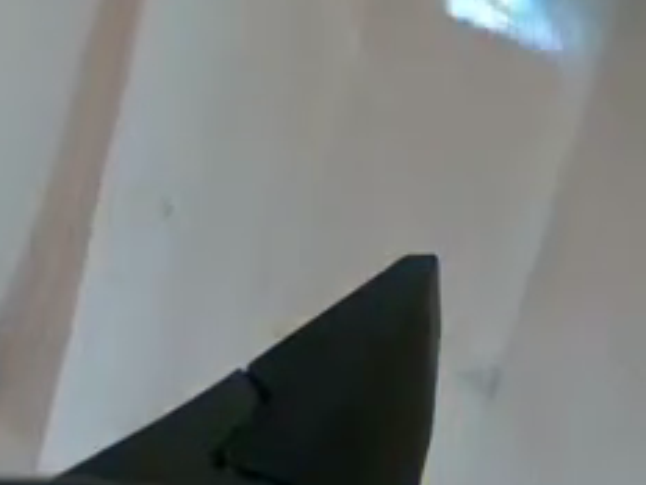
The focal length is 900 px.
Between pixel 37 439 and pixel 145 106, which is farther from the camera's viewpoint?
pixel 37 439

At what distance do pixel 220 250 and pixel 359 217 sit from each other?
0.030 m

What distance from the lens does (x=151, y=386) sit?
20.5 cm

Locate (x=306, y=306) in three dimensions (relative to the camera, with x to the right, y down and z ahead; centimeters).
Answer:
(-0.3, 1.3, 18.8)

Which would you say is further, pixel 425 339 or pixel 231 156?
pixel 231 156

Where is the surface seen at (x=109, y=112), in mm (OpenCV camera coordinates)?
(-41, -26, 191)

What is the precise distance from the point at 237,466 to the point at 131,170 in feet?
0.440

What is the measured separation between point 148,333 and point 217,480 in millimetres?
140

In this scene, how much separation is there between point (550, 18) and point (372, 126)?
40mm

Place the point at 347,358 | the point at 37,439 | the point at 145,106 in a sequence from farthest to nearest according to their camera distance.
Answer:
1. the point at 37,439
2. the point at 145,106
3. the point at 347,358

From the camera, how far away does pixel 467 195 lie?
17.1cm

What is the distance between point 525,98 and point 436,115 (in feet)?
0.057

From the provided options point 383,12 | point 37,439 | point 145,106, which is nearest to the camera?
point 383,12

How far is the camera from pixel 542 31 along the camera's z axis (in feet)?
0.520

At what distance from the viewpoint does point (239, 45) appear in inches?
7.02

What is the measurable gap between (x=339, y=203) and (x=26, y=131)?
0.067 meters

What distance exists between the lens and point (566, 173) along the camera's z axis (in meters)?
0.164

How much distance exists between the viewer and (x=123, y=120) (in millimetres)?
190

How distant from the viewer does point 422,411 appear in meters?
0.098

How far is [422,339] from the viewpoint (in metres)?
0.095

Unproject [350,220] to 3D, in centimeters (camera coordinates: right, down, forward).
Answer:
(0.6, -0.4, 18.0)

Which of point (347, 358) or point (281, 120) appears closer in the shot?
point (347, 358)

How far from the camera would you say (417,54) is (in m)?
0.167
